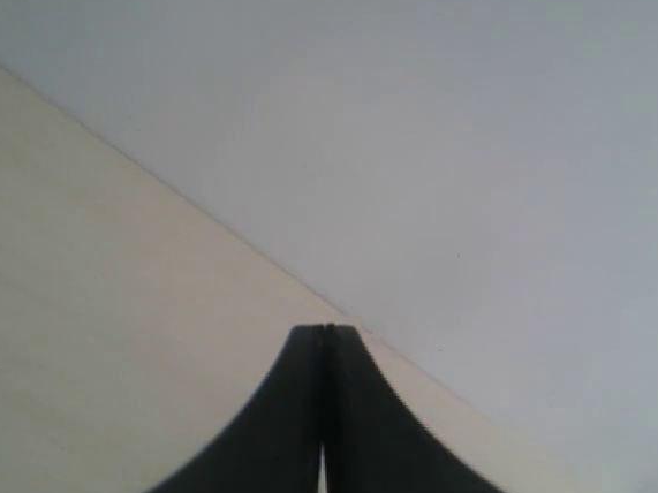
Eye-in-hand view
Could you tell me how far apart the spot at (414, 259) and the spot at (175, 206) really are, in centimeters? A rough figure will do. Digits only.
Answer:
30
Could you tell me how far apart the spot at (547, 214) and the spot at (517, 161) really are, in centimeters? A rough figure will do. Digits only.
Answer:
8
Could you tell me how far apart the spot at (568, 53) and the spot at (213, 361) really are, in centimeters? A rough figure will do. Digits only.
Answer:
46
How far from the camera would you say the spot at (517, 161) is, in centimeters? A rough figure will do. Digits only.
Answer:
64
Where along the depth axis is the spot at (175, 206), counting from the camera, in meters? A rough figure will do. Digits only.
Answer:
0.64
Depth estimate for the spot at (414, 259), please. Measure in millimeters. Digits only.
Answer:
717
